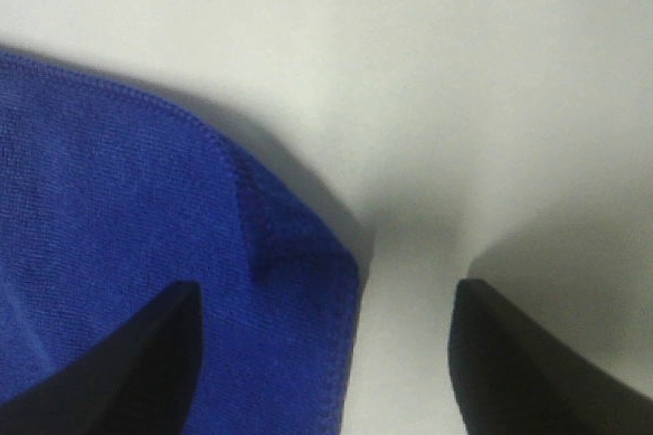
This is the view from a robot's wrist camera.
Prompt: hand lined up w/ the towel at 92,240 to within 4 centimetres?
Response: No

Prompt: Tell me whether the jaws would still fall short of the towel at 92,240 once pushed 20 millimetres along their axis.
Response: Yes

